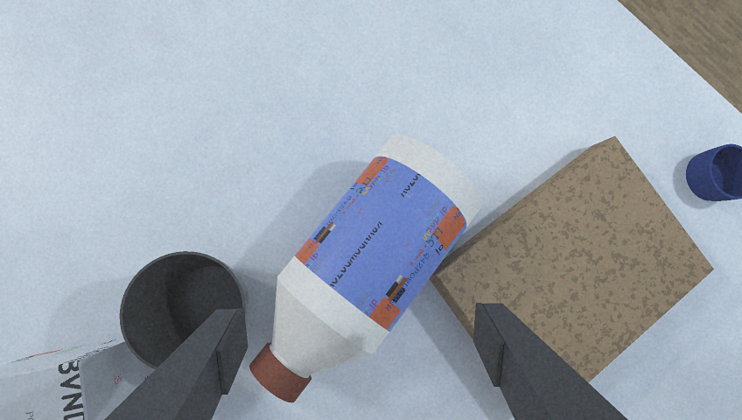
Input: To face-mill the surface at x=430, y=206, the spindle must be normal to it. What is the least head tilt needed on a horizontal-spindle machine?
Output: 81°
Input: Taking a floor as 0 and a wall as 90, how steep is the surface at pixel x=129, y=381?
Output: 90°
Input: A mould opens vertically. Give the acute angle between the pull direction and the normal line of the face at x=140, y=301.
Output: 83°
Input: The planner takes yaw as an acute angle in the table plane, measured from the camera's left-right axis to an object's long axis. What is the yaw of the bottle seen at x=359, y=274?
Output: 52°
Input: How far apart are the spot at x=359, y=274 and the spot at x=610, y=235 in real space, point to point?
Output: 166 millimeters
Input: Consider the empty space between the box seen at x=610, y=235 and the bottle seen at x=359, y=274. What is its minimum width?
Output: 6 millimeters
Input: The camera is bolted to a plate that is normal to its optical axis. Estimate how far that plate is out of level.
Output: 10°
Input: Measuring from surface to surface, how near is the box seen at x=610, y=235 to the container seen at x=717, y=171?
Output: 42 millimeters
